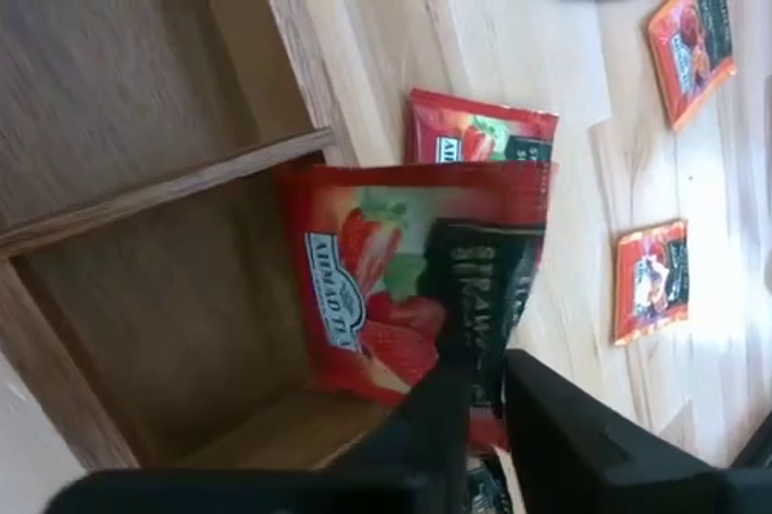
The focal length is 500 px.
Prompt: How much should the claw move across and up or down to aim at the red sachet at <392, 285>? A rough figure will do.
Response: 2cm to the left and 1cm up

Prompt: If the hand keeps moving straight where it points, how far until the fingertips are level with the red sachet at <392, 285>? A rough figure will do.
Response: 1cm

